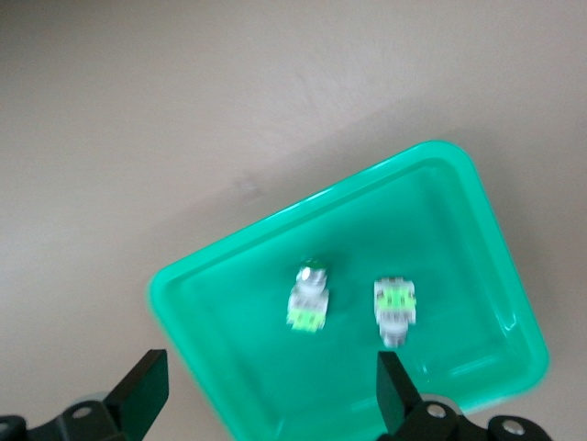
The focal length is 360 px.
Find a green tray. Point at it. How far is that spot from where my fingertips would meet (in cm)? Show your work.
Where the fingertips would meet: at (274, 359), depth ≈ 16.4 cm
Green tray: at (440, 212), depth ≈ 33.3 cm
Ahead = object depth - fingertip depth = 33.3 - 16.4 = 16.9 cm
Right of the fingertips ≈ 14.6 cm
Down from the fingertips ≈ -7.3 cm
Total distance = √(ahead² + right² + down²) = √(16.9² + 14.6² + (-7.3)²) = 23.5 cm
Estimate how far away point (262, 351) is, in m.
0.392
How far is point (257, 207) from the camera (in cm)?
35.2
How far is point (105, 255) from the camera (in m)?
0.384
